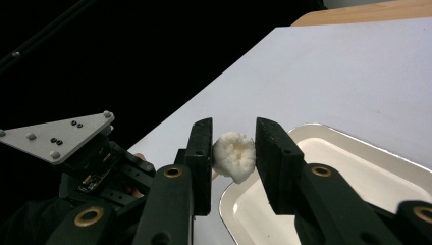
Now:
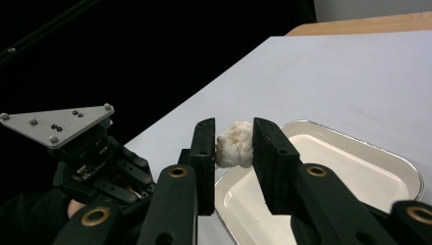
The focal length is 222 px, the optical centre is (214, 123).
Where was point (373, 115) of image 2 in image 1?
[391, 116]
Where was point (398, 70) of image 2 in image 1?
[419, 64]
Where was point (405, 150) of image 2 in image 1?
[430, 157]
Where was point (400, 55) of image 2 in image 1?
[421, 46]
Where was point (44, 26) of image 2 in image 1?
[45, 28]
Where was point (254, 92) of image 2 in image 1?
[260, 90]
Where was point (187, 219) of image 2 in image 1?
on the gripper
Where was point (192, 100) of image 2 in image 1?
[196, 99]
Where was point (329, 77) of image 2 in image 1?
[340, 72]
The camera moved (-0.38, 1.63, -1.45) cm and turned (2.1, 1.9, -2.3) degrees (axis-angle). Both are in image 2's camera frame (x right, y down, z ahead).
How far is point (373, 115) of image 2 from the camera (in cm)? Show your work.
In image 1: (391, 116)
Lens distortion: small
Without the rotation = (391, 116) rotated by (-2.1, -1.9, 2.3) degrees = (379, 131)
Shift in y = 131 − 115 = 16 px
Pixels from centre = 131 − 123 = 8 px
Depth = (focal length × move down − pixels from centre × move ahead) / shift = (222 × 1.63 − 8 × (-1.45)) / 16 = (361.86 − (-11.6)) / 16 = 373.46 / 16 = 23.3 cm
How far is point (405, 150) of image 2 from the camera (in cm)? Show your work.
In image 1: (430, 157)
Lens distortion: small
Without the rotation = (430, 157) rotated by (-2.1, -1.9, 2.3) degrees = (416, 173)
Shift in y = 173 − 150 = 23 px
Pixels from centre = 173 − 123 = 50 px
Depth = (focal length × move down − pixels from centre × move ahead) / shift = (222 × 1.63 − 50 × (-1.45)) / 23 = (361.86 − (-72.5)) / 23 = 434.36 / 23 = 18.9 cm
